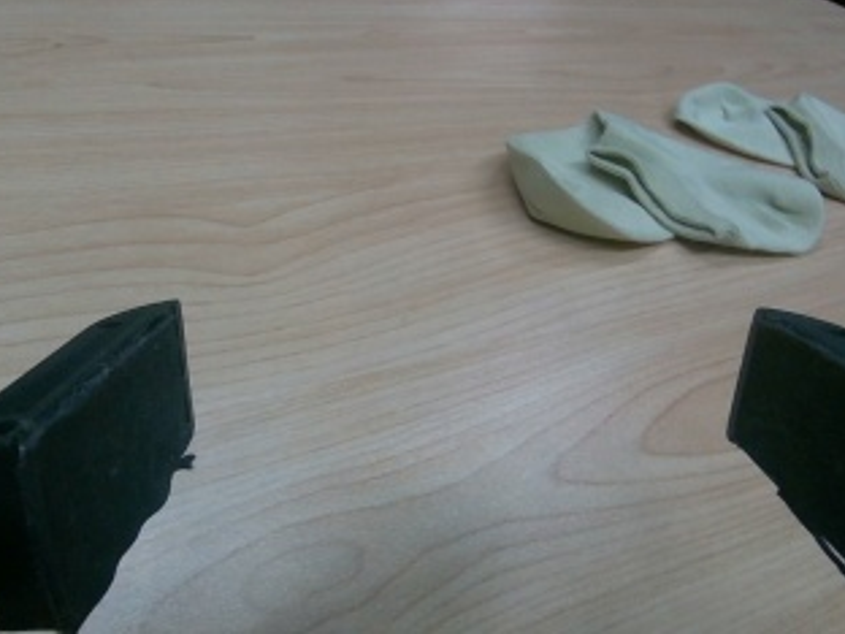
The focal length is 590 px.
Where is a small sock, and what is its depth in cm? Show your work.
Location: (727, 204)
Opposite edges: (591, 155), (819, 235)
Span in the image = √((819 − 591)² + (235 − 155)²) = 242 px
Real span ≈ 9.9 cm
Distance = focal length × real span ÷ span in the image = 590 × 9.9 ÷ 242 = 24.1 cm
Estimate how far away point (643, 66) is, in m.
0.37
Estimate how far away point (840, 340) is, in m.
0.08
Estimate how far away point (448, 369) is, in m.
0.17
